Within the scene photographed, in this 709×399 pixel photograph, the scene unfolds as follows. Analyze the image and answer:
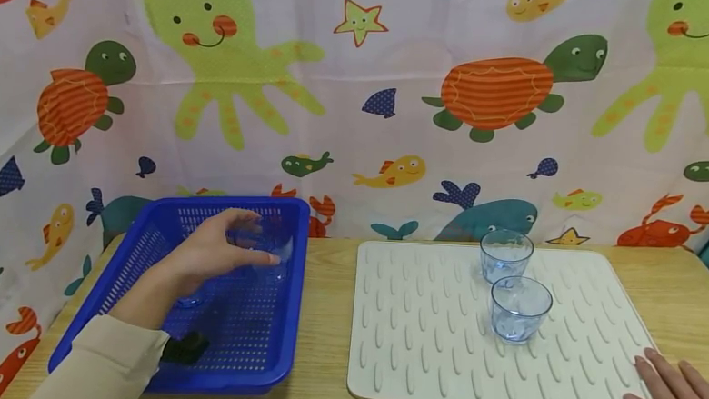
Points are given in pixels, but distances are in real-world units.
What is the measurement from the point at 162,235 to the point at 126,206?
107mm

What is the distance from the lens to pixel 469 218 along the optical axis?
74.1cm

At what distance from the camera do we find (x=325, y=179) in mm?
710

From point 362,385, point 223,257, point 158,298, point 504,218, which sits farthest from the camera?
point 504,218

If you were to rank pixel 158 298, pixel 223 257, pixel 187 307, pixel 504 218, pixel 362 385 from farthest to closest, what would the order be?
pixel 504 218, pixel 187 307, pixel 362 385, pixel 223 257, pixel 158 298

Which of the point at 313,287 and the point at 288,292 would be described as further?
the point at 313,287

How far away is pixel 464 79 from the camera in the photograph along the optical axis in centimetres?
58.6

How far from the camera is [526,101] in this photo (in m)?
0.61

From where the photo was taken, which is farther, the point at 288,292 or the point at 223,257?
the point at 288,292

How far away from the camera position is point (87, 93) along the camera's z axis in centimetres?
61.9

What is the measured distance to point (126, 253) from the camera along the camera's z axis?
0.60 m

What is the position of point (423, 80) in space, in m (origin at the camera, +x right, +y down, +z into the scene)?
(0.092, -0.175, 0.598)

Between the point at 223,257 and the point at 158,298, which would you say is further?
the point at 223,257

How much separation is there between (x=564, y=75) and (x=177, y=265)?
0.53 m

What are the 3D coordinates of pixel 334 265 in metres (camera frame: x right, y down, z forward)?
(-0.033, 0.121, 0.724)

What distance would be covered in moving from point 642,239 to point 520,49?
0.43m

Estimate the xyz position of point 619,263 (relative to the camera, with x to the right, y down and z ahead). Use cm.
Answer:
(43.0, 11.6, 73.7)

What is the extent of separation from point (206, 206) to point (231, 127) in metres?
0.16

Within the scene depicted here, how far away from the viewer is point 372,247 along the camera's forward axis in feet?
2.45

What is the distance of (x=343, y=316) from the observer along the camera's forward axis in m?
0.63

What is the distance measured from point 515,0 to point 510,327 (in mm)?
444

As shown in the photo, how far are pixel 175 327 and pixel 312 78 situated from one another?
17.12 inches

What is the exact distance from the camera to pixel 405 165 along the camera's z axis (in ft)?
2.23
